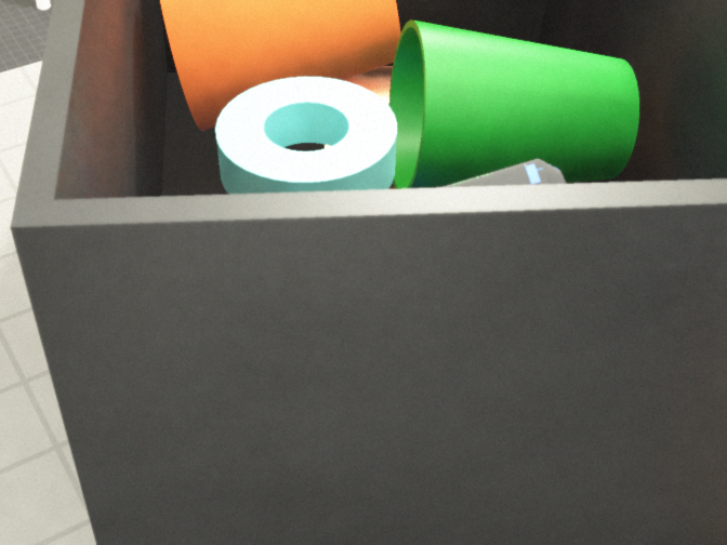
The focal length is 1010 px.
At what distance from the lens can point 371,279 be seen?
0.266 metres

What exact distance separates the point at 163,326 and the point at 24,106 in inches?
15.87

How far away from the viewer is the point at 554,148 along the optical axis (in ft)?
1.431

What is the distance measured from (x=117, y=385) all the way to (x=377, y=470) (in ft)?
0.309

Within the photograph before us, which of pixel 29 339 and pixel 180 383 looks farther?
pixel 29 339

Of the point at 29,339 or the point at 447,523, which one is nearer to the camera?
the point at 447,523

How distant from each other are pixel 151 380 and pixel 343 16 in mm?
230

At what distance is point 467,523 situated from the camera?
0.366m

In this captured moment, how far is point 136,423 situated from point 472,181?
143mm

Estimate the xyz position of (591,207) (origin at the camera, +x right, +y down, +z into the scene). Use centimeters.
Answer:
(5.7, -1.6, 25.6)

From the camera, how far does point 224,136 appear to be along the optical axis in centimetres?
36.8

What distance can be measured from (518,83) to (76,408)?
9.14 inches

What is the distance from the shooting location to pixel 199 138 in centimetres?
60.6

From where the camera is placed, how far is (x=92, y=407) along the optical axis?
0.962ft

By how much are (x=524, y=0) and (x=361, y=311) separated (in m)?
0.421

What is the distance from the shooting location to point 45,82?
0.917 feet

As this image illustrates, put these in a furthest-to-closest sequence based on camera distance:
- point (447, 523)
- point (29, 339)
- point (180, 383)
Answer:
point (29, 339)
point (447, 523)
point (180, 383)

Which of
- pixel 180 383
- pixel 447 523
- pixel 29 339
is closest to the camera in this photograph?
pixel 180 383

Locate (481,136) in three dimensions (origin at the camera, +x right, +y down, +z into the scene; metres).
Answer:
(0.049, -0.057, 0.424)

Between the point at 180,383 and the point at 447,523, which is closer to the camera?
the point at 180,383

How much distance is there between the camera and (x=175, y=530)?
0.348 m

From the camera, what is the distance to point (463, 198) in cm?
25.6

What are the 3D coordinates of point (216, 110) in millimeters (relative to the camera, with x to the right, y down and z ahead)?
(-69, -76, 473)
